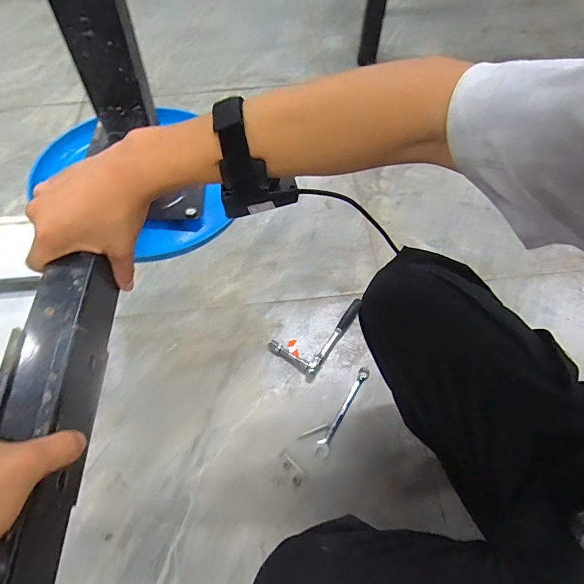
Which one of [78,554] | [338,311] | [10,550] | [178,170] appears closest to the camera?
[10,550]

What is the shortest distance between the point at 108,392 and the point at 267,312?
351 mm

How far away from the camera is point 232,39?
1.406 metres

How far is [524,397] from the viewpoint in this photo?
38.4 centimetres

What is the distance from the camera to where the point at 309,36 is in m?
1.351

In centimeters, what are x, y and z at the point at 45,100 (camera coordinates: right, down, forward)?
(-79.0, -61.2, 117.0)

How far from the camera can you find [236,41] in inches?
55.34

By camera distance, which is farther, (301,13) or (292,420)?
(301,13)

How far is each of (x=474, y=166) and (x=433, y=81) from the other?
0.208ft

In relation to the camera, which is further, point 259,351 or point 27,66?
point 27,66

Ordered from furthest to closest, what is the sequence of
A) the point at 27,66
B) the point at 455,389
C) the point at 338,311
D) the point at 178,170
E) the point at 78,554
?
the point at 27,66 → the point at 338,311 → the point at 78,554 → the point at 455,389 → the point at 178,170

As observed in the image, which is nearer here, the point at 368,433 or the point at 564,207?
the point at 564,207

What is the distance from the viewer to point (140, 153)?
0.916 feet

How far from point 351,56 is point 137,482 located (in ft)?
4.912

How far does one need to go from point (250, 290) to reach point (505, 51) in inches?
59.63

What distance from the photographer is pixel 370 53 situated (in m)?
1.239

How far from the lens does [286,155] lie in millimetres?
272

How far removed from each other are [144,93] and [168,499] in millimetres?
615

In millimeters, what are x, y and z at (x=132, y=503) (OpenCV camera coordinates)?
(-270, 357, 615)

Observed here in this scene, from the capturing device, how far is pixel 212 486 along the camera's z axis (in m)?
0.631

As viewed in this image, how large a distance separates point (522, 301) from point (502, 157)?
69.2cm

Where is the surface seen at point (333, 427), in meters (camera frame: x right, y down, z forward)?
(0.074, 0.246, 0.667)

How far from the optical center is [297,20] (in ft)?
4.473
